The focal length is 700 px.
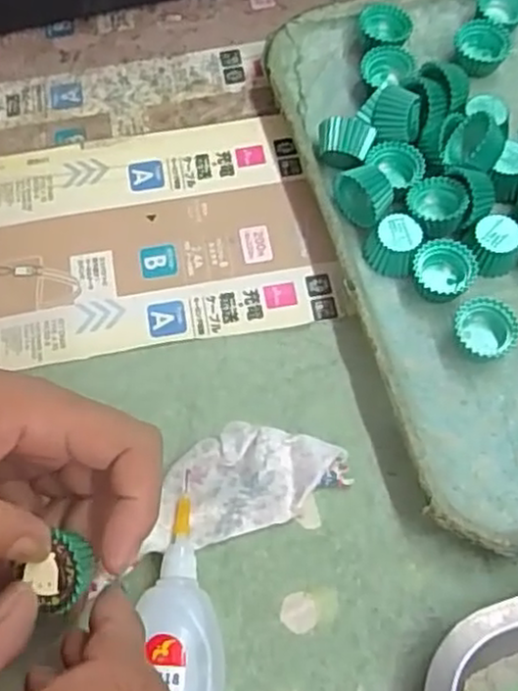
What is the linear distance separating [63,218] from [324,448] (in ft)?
0.664

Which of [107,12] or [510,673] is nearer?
[510,673]

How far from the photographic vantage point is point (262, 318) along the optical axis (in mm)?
378

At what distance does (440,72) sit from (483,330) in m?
0.156

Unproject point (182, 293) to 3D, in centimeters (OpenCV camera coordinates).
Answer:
(-4.2, -2.8, 38.4)

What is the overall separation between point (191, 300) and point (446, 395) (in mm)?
142

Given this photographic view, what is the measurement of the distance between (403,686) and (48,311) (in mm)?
256

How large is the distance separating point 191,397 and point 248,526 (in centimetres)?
7.3

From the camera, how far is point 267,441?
0.336m

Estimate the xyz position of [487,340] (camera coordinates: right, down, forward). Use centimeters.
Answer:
(11.5, -0.2, 35.8)

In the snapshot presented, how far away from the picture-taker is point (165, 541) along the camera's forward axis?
321 mm

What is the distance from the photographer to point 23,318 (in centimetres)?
38.0

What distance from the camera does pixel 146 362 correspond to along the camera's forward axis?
1.203 ft

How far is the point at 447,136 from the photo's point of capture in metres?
0.393

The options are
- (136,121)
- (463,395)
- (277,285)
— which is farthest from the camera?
(136,121)

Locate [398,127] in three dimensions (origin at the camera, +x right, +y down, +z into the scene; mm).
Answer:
(77, -120, 396)

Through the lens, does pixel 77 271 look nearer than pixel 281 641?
No

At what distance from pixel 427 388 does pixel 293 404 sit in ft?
0.221

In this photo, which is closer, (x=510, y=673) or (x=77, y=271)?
(x=510, y=673)

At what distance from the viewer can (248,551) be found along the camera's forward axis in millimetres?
326

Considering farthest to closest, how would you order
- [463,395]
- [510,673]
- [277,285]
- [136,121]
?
[136,121] > [277,285] > [463,395] > [510,673]

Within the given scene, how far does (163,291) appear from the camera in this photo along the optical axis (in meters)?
0.385

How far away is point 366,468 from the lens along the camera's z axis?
13.45 inches
